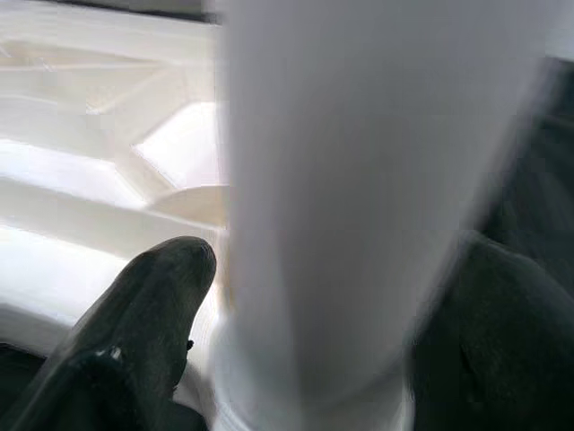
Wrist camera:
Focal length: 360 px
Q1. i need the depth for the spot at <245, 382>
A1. About 8.0 cm.

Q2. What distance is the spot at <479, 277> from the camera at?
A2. About 7.1 cm.

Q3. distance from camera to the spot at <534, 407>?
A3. About 5.9 cm.

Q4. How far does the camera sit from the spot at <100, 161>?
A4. About 20.8 cm.

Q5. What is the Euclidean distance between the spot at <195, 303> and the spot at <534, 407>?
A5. About 6.3 cm.

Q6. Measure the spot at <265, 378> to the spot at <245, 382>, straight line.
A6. About 0.7 cm.

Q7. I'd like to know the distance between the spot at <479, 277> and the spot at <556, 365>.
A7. About 1.9 cm.

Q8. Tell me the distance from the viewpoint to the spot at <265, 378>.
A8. About 7.6 cm.

